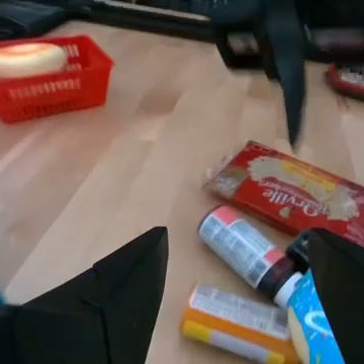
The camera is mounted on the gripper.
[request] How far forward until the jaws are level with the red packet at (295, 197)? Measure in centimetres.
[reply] 19.4
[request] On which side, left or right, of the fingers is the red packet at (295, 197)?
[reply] right
